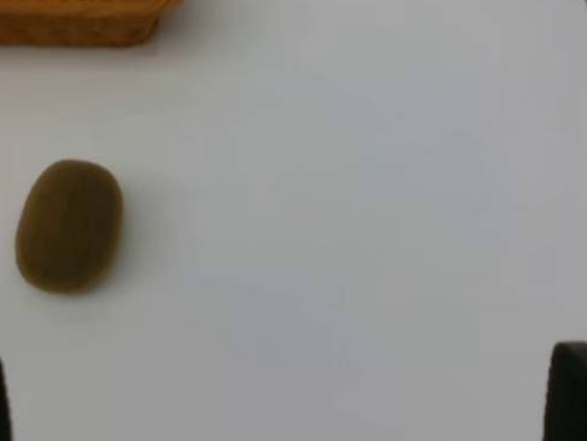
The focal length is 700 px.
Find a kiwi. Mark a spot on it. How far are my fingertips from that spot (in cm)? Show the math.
Where the fingertips would meet: pixel (282, 388), depth ≈ 12.0 cm
Kiwi: pixel (68, 226), depth ≈ 39.1 cm
Ahead = object depth - fingertip depth = 39.1 - 12.0 = 27.1 cm
Right of the fingertips ≈ -10.8 cm
Down from the fingertips ≈ -2.0 cm
Straight-line distance = √(ahead² + right² + down²) = √(27.1² + (-10.8)² + (-2.0)²) = 29.2 cm
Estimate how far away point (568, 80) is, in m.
0.52
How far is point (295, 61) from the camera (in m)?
0.52
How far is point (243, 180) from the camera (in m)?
0.46
